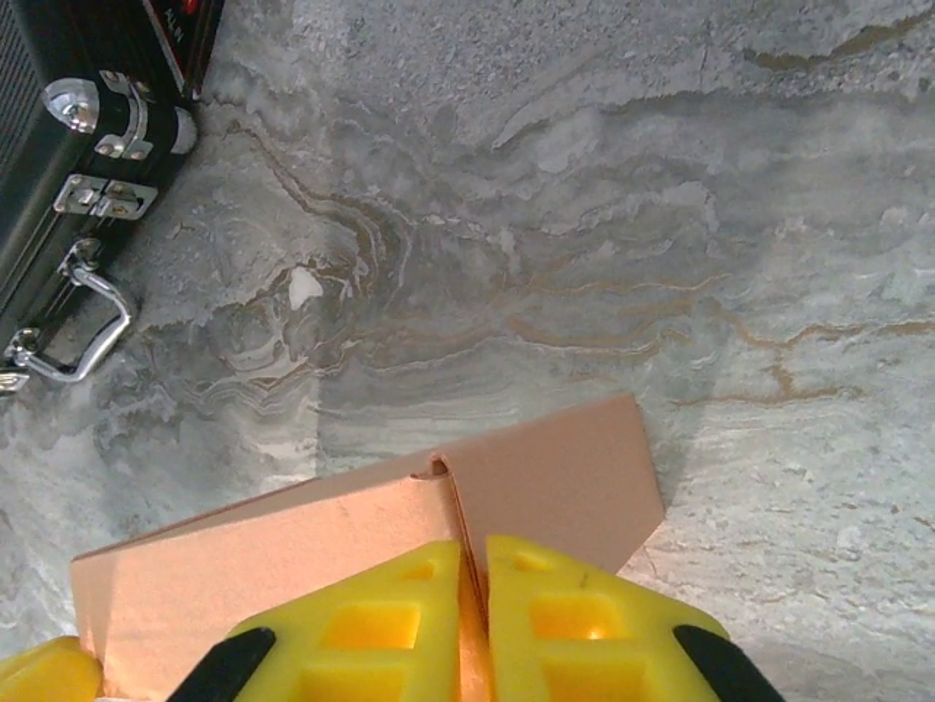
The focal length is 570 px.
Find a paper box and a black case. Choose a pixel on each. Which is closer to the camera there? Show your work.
Paper box: at (563, 481), depth ≈ 13.2 cm
Black case: at (98, 87), depth ≈ 24.1 cm
Comparison: 13.2 < 24.1
Answer: paper box
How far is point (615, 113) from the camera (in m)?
0.18
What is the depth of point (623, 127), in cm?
17.4
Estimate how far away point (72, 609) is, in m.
0.41
